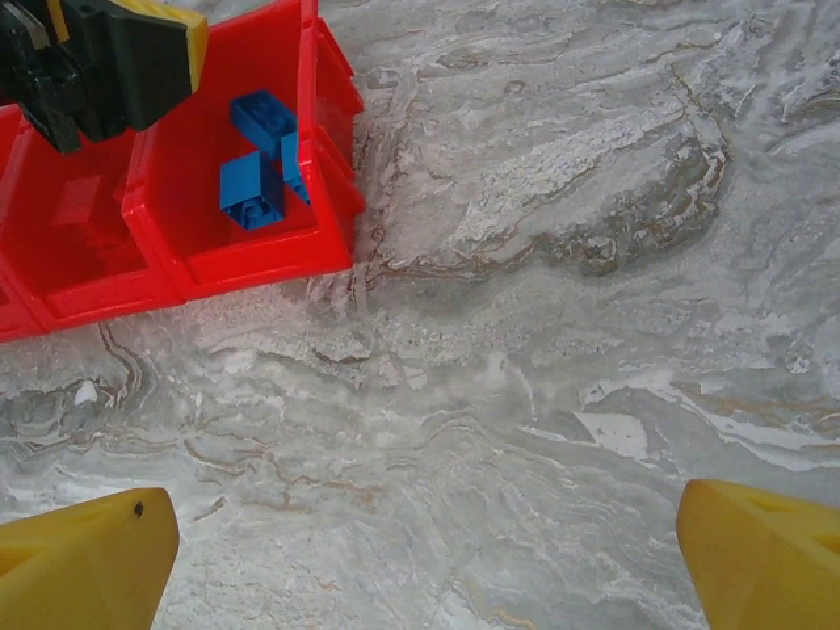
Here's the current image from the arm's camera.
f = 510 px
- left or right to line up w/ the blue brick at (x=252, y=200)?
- left
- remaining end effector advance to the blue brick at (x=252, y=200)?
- 11.0 in
